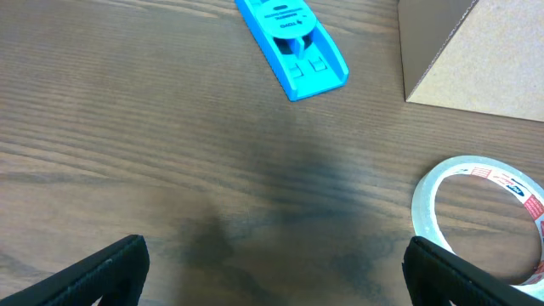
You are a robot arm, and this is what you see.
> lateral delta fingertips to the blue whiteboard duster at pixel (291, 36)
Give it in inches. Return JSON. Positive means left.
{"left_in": -0.6}
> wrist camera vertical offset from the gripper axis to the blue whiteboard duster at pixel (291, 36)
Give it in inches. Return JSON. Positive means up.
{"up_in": 2.3}
